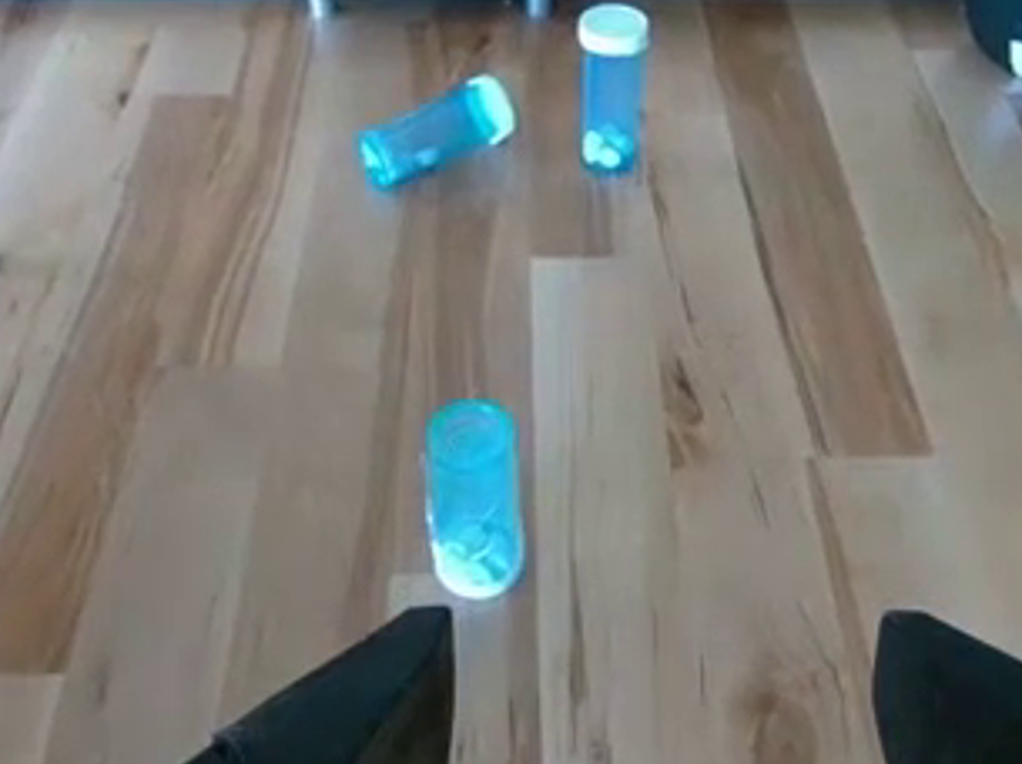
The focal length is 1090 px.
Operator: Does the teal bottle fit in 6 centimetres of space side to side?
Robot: yep
